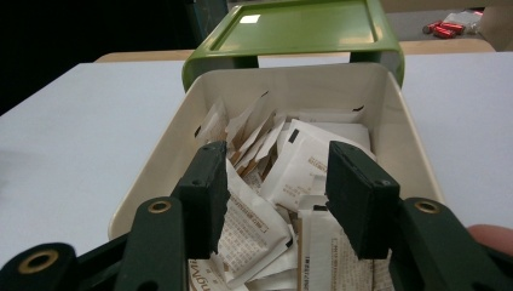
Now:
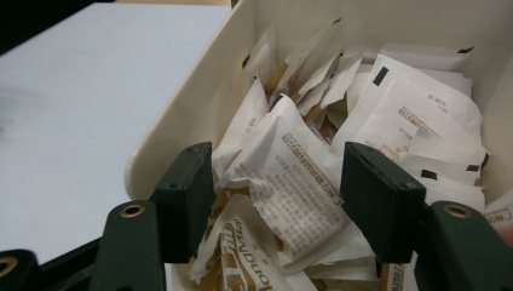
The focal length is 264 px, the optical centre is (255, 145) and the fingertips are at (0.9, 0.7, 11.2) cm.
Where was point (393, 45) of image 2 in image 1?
[306, 109]
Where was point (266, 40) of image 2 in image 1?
[215, 110]
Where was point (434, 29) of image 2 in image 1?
[333, 96]
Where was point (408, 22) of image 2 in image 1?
[314, 92]
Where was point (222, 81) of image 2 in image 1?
[182, 145]
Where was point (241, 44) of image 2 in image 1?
[195, 116]
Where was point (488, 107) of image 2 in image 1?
[378, 147]
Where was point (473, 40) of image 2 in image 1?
[361, 102]
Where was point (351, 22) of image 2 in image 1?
[276, 93]
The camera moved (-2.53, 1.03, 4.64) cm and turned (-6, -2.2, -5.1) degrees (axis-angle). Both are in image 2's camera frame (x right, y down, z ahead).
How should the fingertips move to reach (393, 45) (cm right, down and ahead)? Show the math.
Same point in image 1: (306, 109)
Lens distortion: small
Corrected for the turn = (306, 109) rotated by (6, 2.2, 5.1) degrees = (322, 85)
Shift in x = 322 − 393 = -71 px
Pixels from centre = 322 − 255 = 67 px
Depth = (focal length × move right − pixels from centre × move ahead) ÷ shift = (264 × (-2.53) − 67 × 4.64) ÷ (-71) = (-667.92 − 310.88) ÷ (-71) = -978.8 ÷ (-71) = 13.8 cm
Right of the camera = (x − centre x) × depth ÷ focal length = (393 − 255) × 13.8 ÷ 264 = 7.2 cm
Down from the camera = (y − centre y) × depth ÷ focal length = (45 − 145) × 13.8 ÷ 264 = -5.2 cm
Offset = (right, down, depth) − fingertips = (7.2, -5.2, 13.8) − (0.9, 0.7, 11.2) = (6.3, -5.9, 2.6) cm
Between the fingers? no
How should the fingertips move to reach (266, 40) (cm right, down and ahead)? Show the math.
Same point in image 1: (215, 110)
Lens distortion: small
Corrected for the turn = (215, 110) rotated by (6, 2.2, 5.1) degrees = (229, 79)
Shift in y = 79 − 40 = 39 px
Pixels from centre = 79 − 145 = -66 px
Depth = (focal length × move down − pixels from centre × move ahead) ÷ shift = (264 × 1.03 − (-66) × 4.64) ÷ 39 = (271.92 − (-306.24)) ÷ 39 = 578.16 ÷ 39 = 14.8 cm
Right of the camera = (x − centre x) × depth ÷ focal length = (266 − 255) × 14.8 ÷ 264 = 0.6 cm
Down from the camera = (y − centre y) × depth ÷ focal length = (40 − 145) × 14.8 ÷ 264 = -5.9 cm
Offset = (right, down, depth) − fingertips = (0.6, -5.9, 14.8) − (0.9, 0.7, 11.2) = (-0.3, -6.6, 3.6) cm
Between the fingers? no
